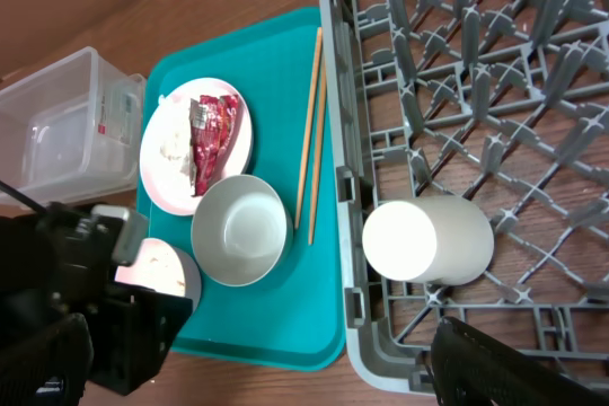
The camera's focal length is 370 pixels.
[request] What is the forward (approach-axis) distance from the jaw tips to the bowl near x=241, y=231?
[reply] approximately 312 mm
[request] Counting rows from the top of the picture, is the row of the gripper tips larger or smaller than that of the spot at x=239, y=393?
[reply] smaller
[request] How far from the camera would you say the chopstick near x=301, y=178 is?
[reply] approximately 410 mm
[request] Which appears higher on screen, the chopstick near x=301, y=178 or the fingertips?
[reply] the chopstick near x=301, y=178
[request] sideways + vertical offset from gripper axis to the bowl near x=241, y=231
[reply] left 23 mm / down 143 mm
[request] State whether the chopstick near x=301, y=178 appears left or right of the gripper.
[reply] right
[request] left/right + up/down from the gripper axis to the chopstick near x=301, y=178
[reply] right 45 mm / down 76 mm
